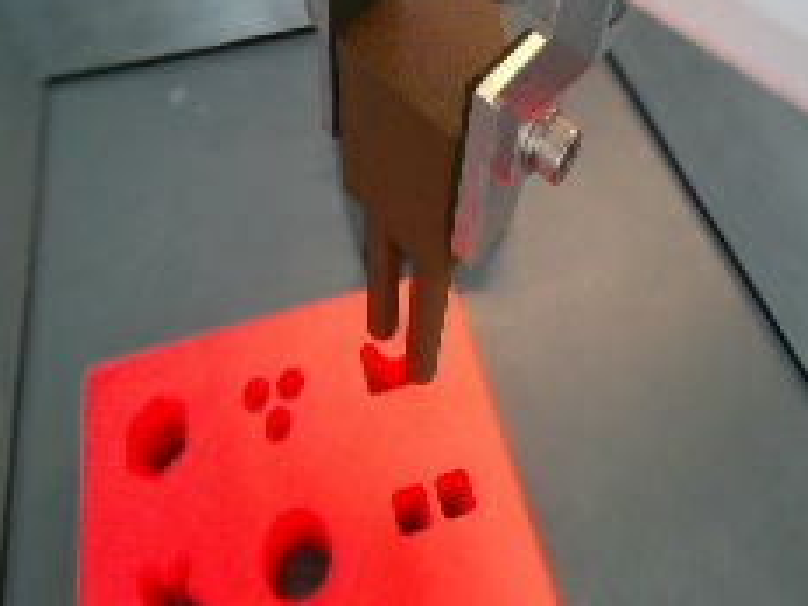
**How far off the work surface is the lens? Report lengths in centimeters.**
~34.1 cm.

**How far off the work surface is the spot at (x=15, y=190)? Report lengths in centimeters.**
~2.0 cm.

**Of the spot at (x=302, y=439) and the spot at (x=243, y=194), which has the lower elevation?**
The spot at (x=243, y=194).

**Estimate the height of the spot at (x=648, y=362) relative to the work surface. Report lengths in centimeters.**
~0.0 cm.

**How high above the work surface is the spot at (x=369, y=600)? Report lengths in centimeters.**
~5.0 cm.

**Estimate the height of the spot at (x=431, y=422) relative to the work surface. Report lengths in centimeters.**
~5.0 cm.

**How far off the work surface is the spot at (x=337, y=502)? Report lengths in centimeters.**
~5.0 cm.

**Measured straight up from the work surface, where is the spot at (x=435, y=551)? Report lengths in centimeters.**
~5.0 cm.

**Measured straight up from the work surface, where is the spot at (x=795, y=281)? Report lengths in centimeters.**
~2.3 cm.

